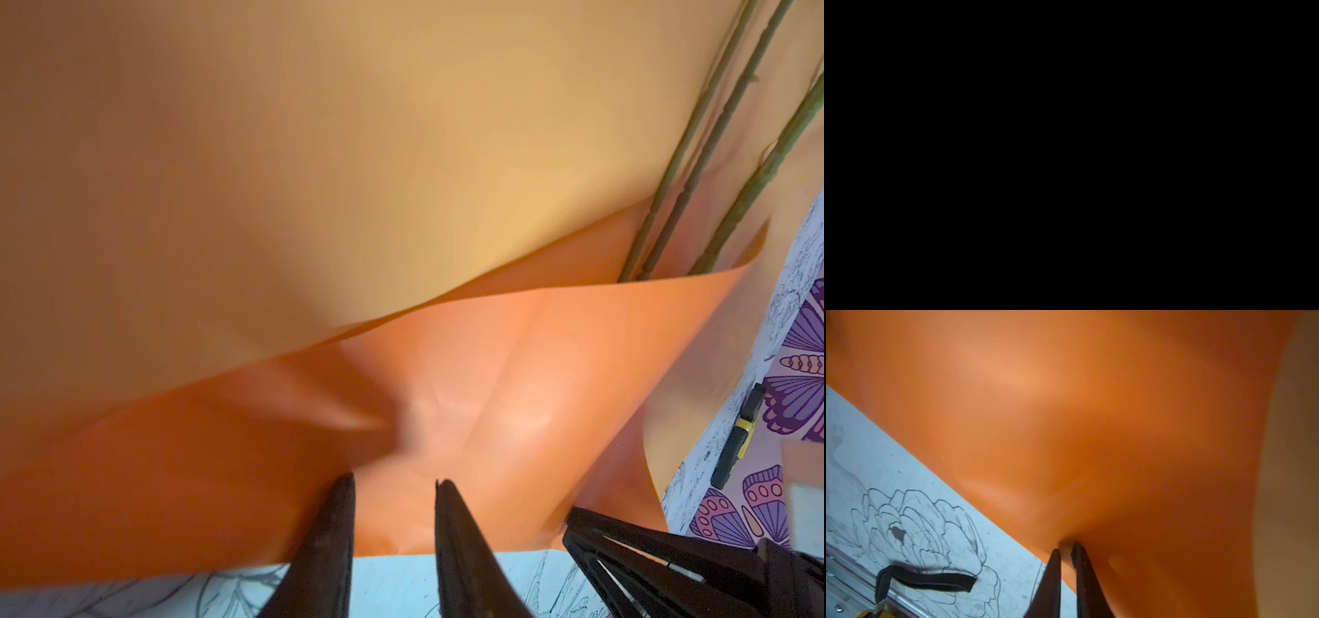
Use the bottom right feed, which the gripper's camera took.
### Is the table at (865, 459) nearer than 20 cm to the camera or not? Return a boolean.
true

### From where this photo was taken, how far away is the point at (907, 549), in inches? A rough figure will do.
about 5 in

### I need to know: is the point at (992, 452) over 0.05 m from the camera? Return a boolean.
true

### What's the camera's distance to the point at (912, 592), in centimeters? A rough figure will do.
about 15 cm

